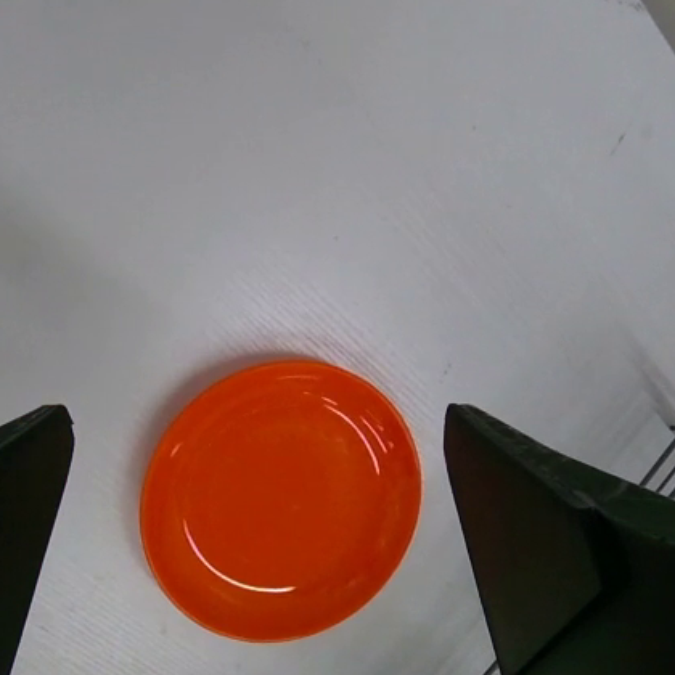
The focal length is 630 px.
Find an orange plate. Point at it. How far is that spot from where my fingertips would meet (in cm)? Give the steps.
Where the fingertips would meet: at (253, 418), depth ≈ 14.9 cm
Orange plate: at (282, 492), depth ≈ 33.6 cm
Ahead = object depth - fingertip depth = 33.6 - 14.9 = 18.7 cm
Right of the fingertips ≈ 0.8 cm
Down from the fingertips ≈ 6.0 cm
Distance = sqrt(ahead^2 + right^2 + down^2) = sqrt(18.7^2 + 0.8^2 + 6.0^2) = 19.7 cm
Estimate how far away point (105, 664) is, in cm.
32.6
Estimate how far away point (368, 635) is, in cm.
36.7
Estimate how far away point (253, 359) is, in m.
0.327
